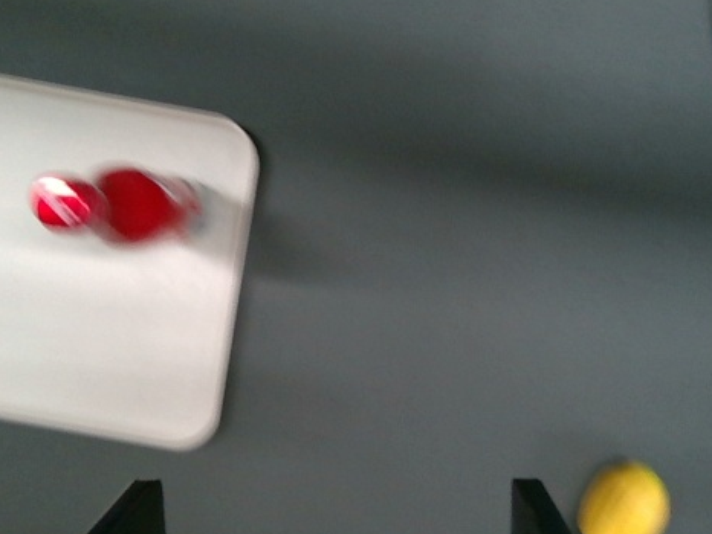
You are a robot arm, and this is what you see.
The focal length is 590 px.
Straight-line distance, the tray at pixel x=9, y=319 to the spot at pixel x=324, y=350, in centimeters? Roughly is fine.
25 cm.
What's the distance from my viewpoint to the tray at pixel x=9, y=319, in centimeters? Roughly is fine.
47 cm.
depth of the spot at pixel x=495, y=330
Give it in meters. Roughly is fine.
0.48 m.
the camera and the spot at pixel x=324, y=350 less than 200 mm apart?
No.
